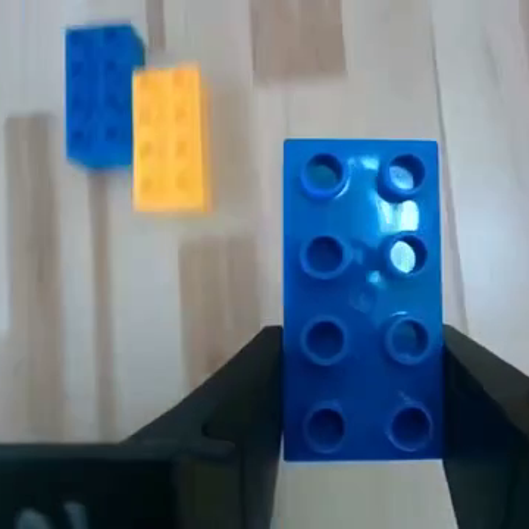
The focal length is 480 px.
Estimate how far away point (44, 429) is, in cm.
22.5
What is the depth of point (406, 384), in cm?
8.9
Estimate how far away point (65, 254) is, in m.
0.232
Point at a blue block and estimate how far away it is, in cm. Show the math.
Position in the image: (360, 294)
Edges: (362, 140), (362, 459)
Apparent size = 459 - 140 = 319 px
Physical size ≈ 6.1 cm
Distance from the camera = focal length * physical size / apparent size = 480 * 6.1 / 319 = 9.2 cm
